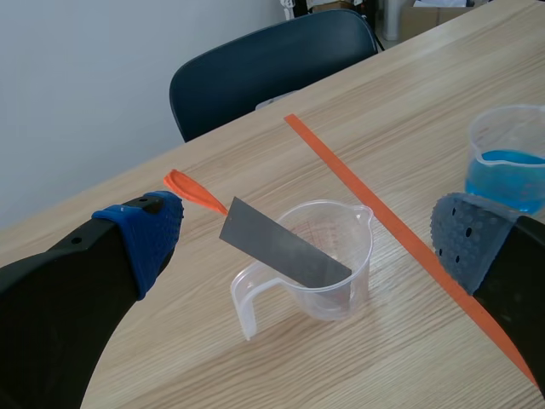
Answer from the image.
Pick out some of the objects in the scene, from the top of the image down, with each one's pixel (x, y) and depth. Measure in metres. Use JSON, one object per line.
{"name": "cardboard box", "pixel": [415, 21], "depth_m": 2.197}
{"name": "dark blue chair", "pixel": [226, 83], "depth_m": 0.691}
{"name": "clear plastic measuring cup", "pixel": [507, 165], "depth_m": 0.297}
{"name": "orange plastic spoon", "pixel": [183, 186], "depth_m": 0.272}
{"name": "gray metal plate", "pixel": [244, 228], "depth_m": 0.282}
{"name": "clear plastic measuring cup", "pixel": [342, 232], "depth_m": 0.326}
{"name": "orange tape strip", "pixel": [410, 240], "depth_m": 0.362}

